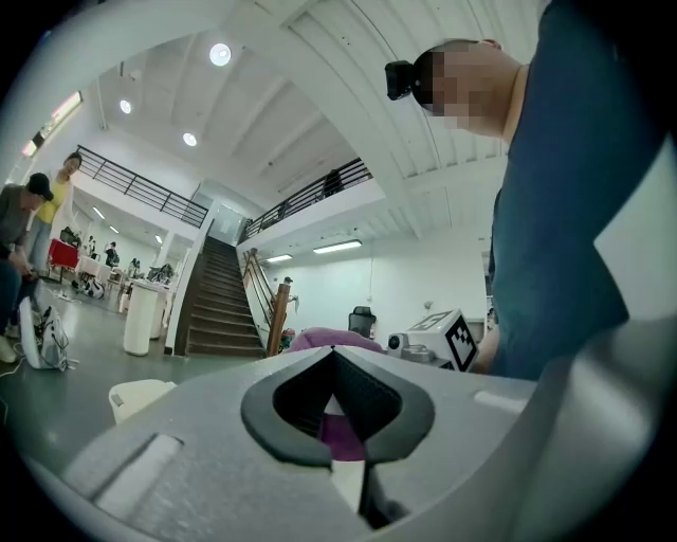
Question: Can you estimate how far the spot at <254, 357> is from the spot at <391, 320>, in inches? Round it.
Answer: 94

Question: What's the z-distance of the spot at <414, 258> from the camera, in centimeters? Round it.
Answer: 274

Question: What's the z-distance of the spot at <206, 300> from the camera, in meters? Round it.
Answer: 2.50

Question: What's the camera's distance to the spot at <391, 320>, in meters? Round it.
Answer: 2.63

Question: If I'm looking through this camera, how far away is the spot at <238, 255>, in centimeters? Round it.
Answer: 511

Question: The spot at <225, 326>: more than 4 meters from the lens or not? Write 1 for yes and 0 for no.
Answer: 0

